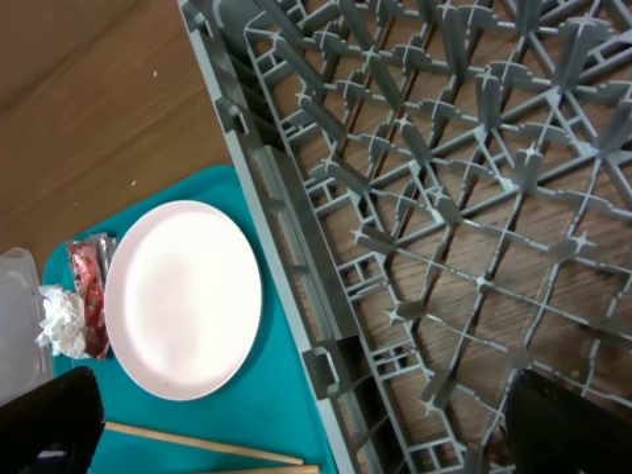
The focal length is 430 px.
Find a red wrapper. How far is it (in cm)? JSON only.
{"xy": [82, 250], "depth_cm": 45.6}
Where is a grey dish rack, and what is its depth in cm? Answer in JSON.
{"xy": [558, 117], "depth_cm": 28.9}
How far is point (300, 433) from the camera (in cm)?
35.8
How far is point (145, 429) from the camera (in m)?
0.425
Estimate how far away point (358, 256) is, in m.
0.349
